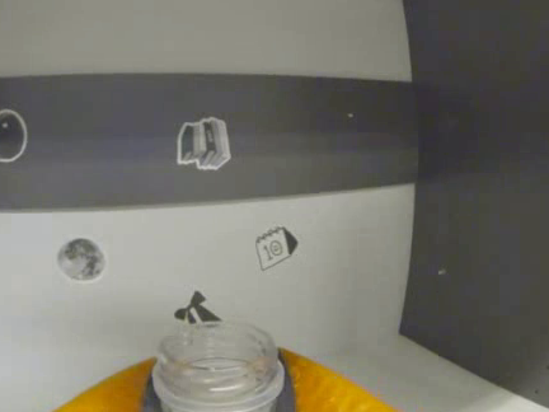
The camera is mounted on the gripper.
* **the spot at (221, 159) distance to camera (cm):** 33.8
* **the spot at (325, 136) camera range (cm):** 36.9
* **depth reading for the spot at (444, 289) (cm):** 39.5
